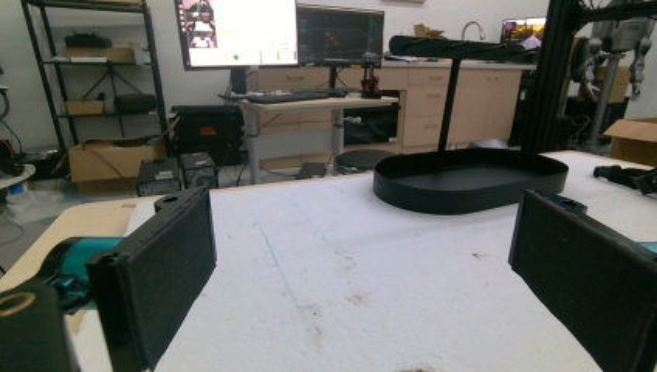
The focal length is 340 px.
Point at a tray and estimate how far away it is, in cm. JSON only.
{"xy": [471, 180], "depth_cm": 50.3}
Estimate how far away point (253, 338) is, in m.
0.211
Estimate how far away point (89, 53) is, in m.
2.490
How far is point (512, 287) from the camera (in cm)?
26.0
